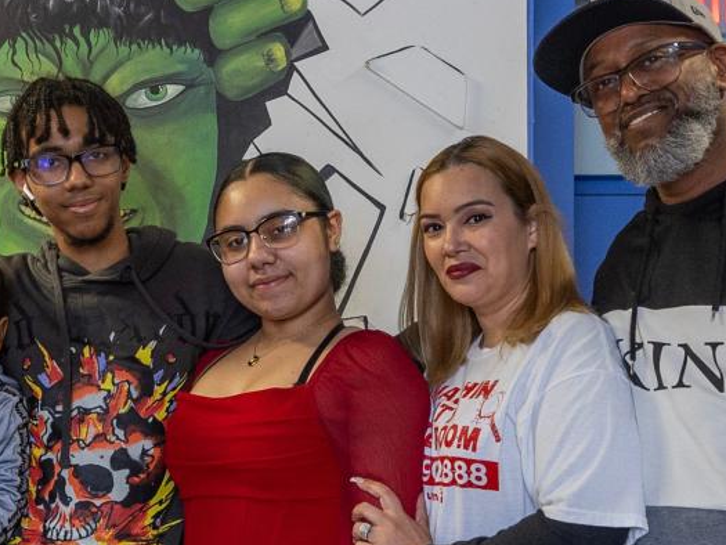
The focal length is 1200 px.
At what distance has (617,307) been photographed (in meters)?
1.85

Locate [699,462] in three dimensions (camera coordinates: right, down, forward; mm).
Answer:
(466, 263, 1655)

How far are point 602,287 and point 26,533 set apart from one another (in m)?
1.00

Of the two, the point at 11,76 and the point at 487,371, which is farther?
the point at 11,76

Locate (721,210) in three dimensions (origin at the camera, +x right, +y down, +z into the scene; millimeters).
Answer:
(538, -93, 1779)

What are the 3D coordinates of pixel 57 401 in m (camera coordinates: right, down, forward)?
(-0.49, 0.21, 1.96)

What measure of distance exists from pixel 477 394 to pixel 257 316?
0.47m

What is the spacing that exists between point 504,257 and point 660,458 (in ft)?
1.18

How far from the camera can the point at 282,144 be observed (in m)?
2.52

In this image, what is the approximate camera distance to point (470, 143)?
69.5 inches

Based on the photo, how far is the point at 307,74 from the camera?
252cm

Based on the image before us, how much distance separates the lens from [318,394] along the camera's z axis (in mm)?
1697

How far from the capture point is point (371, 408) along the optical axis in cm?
168

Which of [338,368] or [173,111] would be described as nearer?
[338,368]

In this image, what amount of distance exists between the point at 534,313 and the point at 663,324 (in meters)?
0.20

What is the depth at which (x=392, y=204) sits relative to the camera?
247cm

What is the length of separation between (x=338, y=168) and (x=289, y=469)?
908 millimetres

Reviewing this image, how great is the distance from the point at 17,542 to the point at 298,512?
0.50 meters

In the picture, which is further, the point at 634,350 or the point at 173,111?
the point at 173,111

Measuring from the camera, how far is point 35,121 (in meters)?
2.04

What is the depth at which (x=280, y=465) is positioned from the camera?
1740mm
